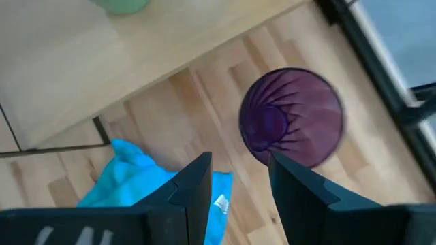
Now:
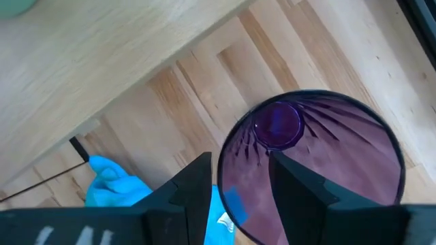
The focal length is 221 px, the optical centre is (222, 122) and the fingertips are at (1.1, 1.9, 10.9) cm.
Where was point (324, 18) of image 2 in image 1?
[304, 54]
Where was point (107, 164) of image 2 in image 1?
[127, 144]
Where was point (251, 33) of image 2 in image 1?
[253, 57]
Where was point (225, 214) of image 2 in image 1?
[221, 196]
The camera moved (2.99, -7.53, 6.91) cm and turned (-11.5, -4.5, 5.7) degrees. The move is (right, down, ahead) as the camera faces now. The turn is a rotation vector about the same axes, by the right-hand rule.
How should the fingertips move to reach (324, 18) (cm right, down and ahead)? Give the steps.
Same point in image 1: (304, 54)
Lens distortion: small
Corrected for the turn = (304, 54) rotated by (11.5, 4.5, -5.7) degrees = (323, -12)
Disparity in y = -12 - 18 = -30 px
Pixels from centre = -12 - 122 = -134 px
Depth = (focal length × move down - pixels from centre × move ahead) / disparity = (221 × (-7.53) - (-134) × 6.91) / (-30) = (-1664.13 - (-925.94)) / (-30) = -738.19 / (-30) = 24.6 cm
Right of the camera ≈ 11.4 cm
Down from the camera ≈ -11.7 cm
Offset = (right, down, depth) - fingertips = (11.4, -11.7, 24.6) - (1.1, 1.9, 10.9) = (10.3, -13.6, 13.7) cm
Is that point where the fingertips would close? no
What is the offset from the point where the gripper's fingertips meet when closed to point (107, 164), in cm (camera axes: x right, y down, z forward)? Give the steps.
Same point in image 1: (127, 144)
Lens distortion: small
Corrected for the turn = (127, 144) rotated by (11.5, 4.5, -5.7) degrees = (148, 108)
Disparity in y = 108 - 164 = -56 px
Pixels from centre = 108 - 122 = -14 px
Depth = (focal length × move down - pixels from centre × move ahead) / disparity = (221 × (-7.53) - (-14) × 6.91) / (-56) = (-1664.13 - (-96.74)) / (-56) = -1567.39 / (-56) = 28.0 cm
Right of the camera = (x - centre x) × depth / focal length = (107 - 222) × 28.0 / 221 = -14.6 cm
Down from the camera = (y - centre y) × depth / focal length = (164 - 122) × 28.0 / 221 = 5.3 cm
Offset = (right, down, depth) - fingertips = (-14.6, 5.3, 28.0) - (1.1, 1.9, 10.9) = (-15.7, 3.4, 17.1) cm
Is that point where the fingertips would close? no
